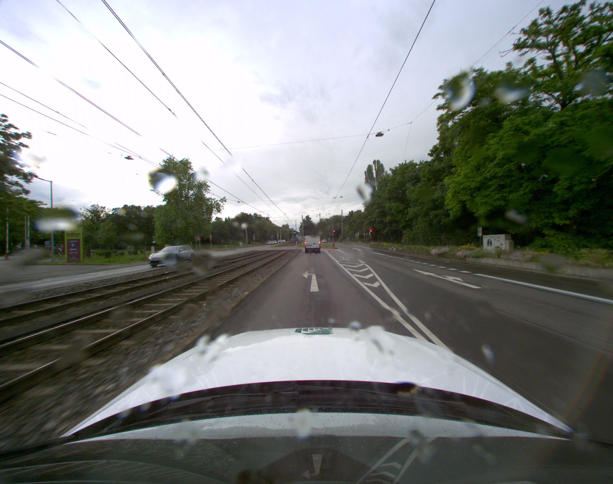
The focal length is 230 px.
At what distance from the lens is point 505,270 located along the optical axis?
10879 mm

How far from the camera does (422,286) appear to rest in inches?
293

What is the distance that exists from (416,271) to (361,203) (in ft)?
116

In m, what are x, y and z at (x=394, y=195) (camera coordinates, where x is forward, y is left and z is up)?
(34.52, -12.57, 6.66)

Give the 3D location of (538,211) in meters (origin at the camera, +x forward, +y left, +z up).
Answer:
(14.59, -14.51, 1.86)

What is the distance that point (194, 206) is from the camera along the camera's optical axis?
38404mm

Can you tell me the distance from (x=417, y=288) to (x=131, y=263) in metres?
28.2

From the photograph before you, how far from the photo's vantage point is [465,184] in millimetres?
15655

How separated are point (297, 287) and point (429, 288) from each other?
4.15 meters

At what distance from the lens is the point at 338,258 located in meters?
20.0

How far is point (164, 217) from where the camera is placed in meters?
36.4

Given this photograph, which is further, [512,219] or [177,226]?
[177,226]

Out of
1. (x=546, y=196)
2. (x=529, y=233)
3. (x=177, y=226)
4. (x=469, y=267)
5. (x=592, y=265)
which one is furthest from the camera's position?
(x=177, y=226)

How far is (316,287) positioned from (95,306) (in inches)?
247

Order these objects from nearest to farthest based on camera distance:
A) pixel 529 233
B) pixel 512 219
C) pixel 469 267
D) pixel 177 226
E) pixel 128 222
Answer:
1. pixel 469 267
2. pixel 529 233
3. pixel 512 219
4. pixel 177 226
5. pixel 128 222

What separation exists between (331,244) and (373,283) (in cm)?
4023

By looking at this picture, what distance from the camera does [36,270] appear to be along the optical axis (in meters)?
17.6

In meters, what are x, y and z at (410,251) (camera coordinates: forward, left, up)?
(23.35, -10.16, -1.10)

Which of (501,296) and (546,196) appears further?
(546,196)

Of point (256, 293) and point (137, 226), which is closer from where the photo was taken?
point (256, 293)

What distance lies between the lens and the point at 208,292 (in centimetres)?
776

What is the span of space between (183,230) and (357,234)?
123 feet

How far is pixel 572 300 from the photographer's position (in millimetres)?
5509
